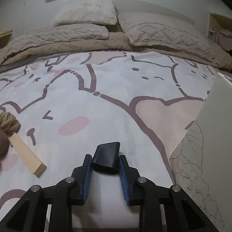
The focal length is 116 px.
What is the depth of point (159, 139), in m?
0.141
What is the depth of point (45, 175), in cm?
11.3
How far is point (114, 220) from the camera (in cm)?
8.3
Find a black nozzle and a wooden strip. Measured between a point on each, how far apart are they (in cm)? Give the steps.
Black nozzle: at (106, 159), depth ≈ 10.7 cm
Wooden strip: at (29, 156), depth ≈ 11.7 cm
Offset across the image ≈ 9.5 cm
Depth offset = 11.7 - 10.7 = 1.0 cm
Total distance = √(offset across the image² + depth offset²) = √(9.5² + 1.0²) = 9.6 cm
